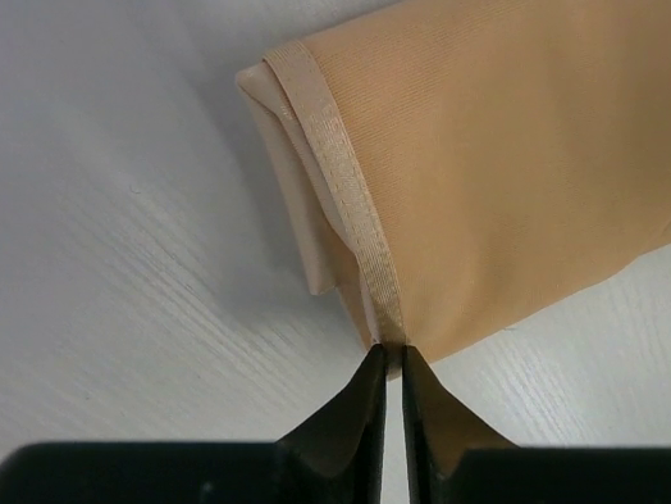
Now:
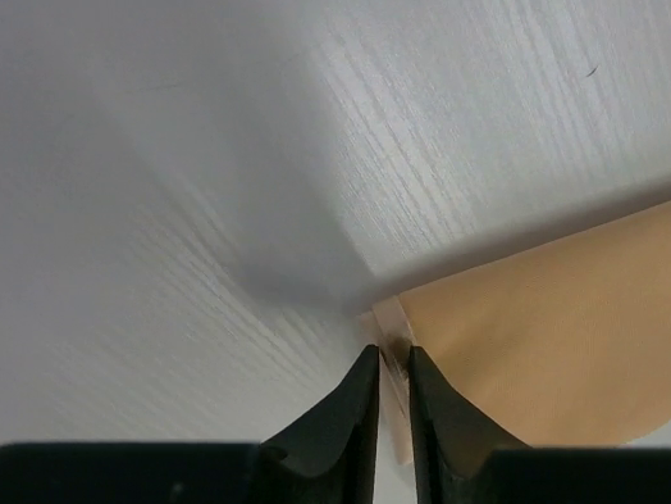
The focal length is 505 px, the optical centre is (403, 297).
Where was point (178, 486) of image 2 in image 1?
on the gripper
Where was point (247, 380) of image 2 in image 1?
[98, 185]
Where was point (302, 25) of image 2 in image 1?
out of view
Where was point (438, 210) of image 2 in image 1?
out of view
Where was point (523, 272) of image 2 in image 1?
[439, 19]
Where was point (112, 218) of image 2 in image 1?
out of view
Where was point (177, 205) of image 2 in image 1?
out of view
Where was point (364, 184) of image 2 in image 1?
out of view
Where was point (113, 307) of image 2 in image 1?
out of view
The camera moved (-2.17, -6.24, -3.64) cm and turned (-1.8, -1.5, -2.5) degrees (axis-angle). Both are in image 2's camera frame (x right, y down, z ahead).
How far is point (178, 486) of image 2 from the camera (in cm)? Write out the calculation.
In image 1: it moves with the camera, so can't triangulate
Estimated depth ≈ 3.2 cm
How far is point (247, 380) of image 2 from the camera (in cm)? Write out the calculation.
In image 1: (98, 185)
Lens distortion: small
Without the rotation = (98, 185) rotated by (1.8, 1.5, 2.5) degrees = (119, 157)
Disparity in y = 157 - 380 = -223 px
Pixels from centre = 157 - 297 = -140 px
Depth = (focal length × move down - pixels from centre × move ahead) / disparity = (505 × (-6.24) - (-140) × (-3.64)) / (-223) = (-3151.2 - 509.6) / (-223) = -3660.8 / (-223) = 16.4 cm
